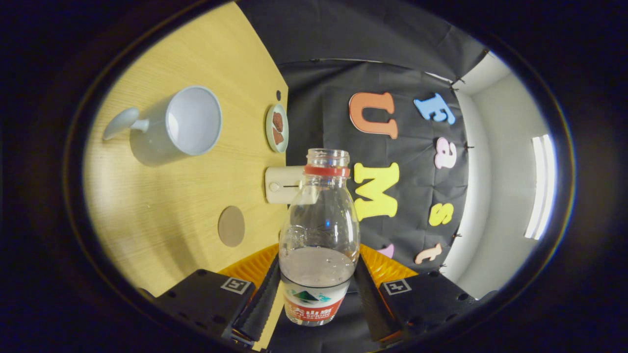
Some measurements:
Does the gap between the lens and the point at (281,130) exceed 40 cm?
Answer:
yes
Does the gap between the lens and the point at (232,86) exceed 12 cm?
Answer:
yes
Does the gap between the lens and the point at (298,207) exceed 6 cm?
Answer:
yes
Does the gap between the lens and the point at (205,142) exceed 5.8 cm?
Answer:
yes
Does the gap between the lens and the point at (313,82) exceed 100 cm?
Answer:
no
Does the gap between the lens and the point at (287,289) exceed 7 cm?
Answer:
yes
